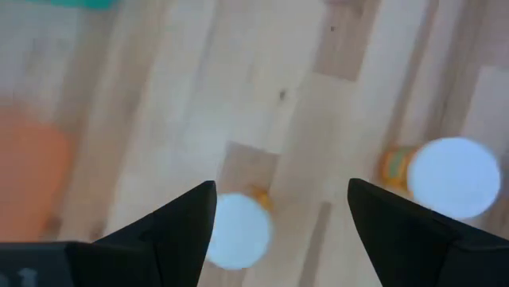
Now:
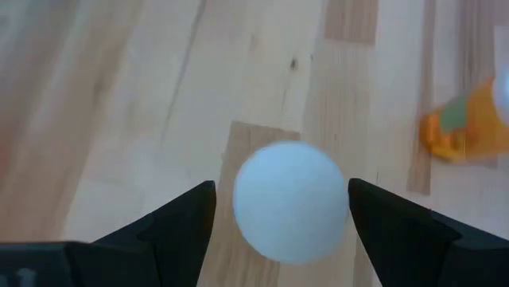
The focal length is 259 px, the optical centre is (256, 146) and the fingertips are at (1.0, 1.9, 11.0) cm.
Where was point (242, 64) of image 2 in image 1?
[239, 93]
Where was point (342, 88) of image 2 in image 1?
[320, 120]
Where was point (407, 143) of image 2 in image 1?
[366, 174]
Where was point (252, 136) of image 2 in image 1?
[242, 155]
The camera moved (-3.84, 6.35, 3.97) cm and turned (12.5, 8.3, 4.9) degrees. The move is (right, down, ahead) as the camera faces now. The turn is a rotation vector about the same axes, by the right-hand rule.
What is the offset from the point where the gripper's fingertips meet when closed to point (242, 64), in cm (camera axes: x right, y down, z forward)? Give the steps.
Match in image 1: (239, 93)
Lens distortion: small
Without the rotation = (239, 93) rotated by (-12.5, -8.3, -4.9) degrees = (199, 153)
Parallax in y = 153 - 64 = 89 px
Pixels from centre = 153 - 146 = 7 px
Depth = (focal length * move down - pixels from centre * move ahead) / parallax = (259 * 6.35 - 7 * 3.97) / 89 = (1644.65 - 27.79) / 89 = 1616.86 / 89 = 18.2 cm
Right of the camera = (x - centre x) * depth / focal length = (242 - 256) * 18.2 / 259 = -1.0 cm
Down from the camera = (y - centre y) * depth / focal length = (64 - 146) * 18.2 / 259 = -5.8 cm
From the fingertips = (right, down, depth) - fingertips = (-1.0, -5.8, 18.2) - (1.0, 1.9, 11.0) = (-2.0, -7.7, 7.2) cm
If I closed now, would that point be between the fingertips? no
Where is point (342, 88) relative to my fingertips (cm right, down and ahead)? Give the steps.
Match in image 1: (320, 120)
Lens distortion: small
Without the rotation = (320, 120) rotated by (-12.5, -8.3, -4.9) degrees = (281, 173)
Parallax in y = 173 - 88 = 85 px
Pixels from centre = 173 - 146 = 27 px
Depth = (focal length * move down - pixels from centre * move ahead) / parallax = (259 * 6.35 - 27 * 3.97) / 85 = (1644.65 - 107.19) / 85 = 1537.46 / 85 = 18.1 cm
Right of the camera = (x - centre x) * depth / focal length = (342 - 256) * 18.1 / 259 = 6.0 cm
Down from the camera = (y - centre y) * depth / focal length = (88 - 146) * 18.1 / 259 = -4.1 cm
From the fingertips = (right, down, depth) - fingertips = (6.0, -4.1, 18.1) - (1.0, 1.9, 11.0) = (5.0, -6.0, 7.1) cm
If I closed now, would that point be between the fingertips? no
